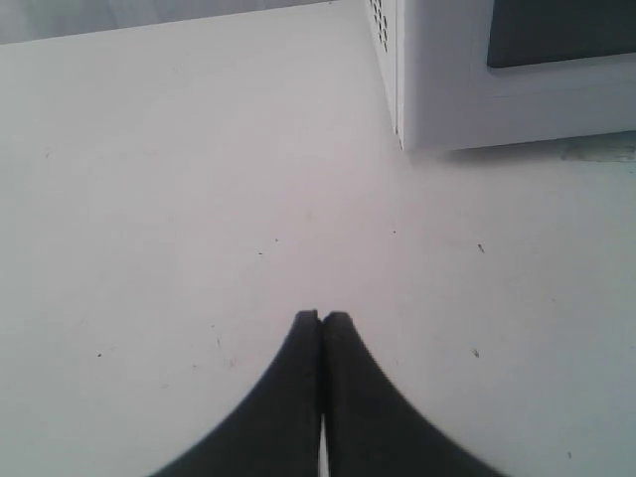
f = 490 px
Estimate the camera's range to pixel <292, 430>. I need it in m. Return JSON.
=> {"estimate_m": 0.069}
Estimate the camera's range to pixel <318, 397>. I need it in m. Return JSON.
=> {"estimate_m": 0.089}
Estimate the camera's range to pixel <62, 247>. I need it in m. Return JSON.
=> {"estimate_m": 0.352}
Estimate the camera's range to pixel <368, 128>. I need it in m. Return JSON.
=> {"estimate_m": 0.426}
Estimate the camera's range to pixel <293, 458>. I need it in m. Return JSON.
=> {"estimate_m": 0.062}
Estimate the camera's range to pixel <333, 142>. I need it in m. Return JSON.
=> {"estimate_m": 0.416}
